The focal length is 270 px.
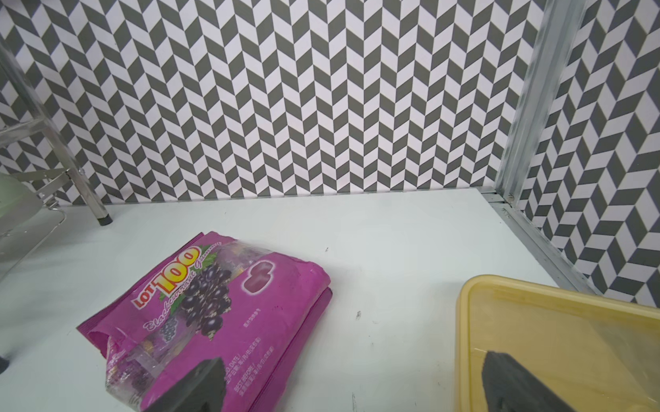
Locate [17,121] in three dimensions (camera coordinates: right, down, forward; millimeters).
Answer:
(-495, -125, 420)

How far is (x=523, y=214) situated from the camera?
45.5 cm

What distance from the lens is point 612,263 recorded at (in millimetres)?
316

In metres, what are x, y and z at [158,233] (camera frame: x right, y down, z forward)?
(-0.257, 0.039, 0.394)

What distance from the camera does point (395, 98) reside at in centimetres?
40.6

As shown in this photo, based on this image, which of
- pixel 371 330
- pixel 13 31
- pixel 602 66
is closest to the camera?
pixel 371 330

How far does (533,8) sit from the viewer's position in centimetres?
35.7

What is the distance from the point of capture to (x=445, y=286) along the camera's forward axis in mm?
287

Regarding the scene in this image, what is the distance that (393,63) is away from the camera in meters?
0.384

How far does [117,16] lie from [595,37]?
23.70 inches

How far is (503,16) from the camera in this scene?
1.179ft

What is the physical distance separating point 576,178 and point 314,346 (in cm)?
39.8

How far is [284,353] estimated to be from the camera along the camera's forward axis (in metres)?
0.200

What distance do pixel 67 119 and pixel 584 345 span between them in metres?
0.660

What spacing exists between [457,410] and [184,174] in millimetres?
468

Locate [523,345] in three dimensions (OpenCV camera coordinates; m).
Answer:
(0.147, 0.099, 0.202)

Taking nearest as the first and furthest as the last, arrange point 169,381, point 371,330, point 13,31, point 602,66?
point 169,381 < point 371,330 < point 602,66 < point 13,31

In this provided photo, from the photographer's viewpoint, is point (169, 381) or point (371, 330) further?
point (371, 330)

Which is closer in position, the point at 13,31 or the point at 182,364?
the point at 182,364

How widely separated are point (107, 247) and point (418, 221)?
44.1cm

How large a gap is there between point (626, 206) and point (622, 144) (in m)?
0.066

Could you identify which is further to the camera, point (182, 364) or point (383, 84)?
point (383, 84)

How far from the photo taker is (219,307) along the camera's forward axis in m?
0.202
